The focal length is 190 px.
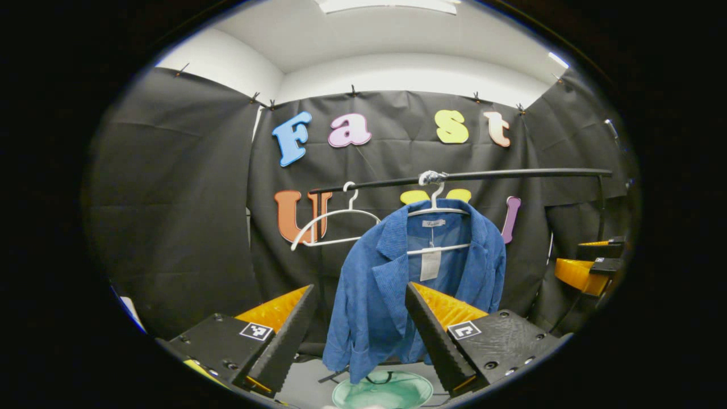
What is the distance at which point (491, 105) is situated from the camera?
2.358ft

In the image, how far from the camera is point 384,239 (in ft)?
1.075

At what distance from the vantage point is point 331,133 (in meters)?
0.834

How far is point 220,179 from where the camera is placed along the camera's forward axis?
643 mm

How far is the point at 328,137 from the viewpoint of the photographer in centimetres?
83.5

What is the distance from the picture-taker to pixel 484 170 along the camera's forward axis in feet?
2.297

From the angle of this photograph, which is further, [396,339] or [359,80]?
[359,80]

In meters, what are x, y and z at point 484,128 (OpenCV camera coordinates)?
(0.653, -0.488, 0.716)

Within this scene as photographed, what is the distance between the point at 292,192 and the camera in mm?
830

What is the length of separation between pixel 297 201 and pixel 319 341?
0.947 m

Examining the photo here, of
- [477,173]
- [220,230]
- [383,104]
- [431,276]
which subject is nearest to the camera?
[477,173]

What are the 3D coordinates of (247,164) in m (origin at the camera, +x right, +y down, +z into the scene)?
(-0.598, -0.264, 0.780)

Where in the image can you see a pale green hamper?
[383, 393]

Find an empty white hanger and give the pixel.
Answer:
(335,224)

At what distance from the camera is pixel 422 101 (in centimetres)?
78.6

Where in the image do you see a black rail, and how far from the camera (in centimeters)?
(512, 174), 23.7 centimeters

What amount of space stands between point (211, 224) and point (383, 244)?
0.755m

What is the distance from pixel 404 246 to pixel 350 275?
13.0cm

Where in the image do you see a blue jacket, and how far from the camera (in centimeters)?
[392,284], 30.2 centimeters

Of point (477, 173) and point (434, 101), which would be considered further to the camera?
point (434, 101)

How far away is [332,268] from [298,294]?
715 mm
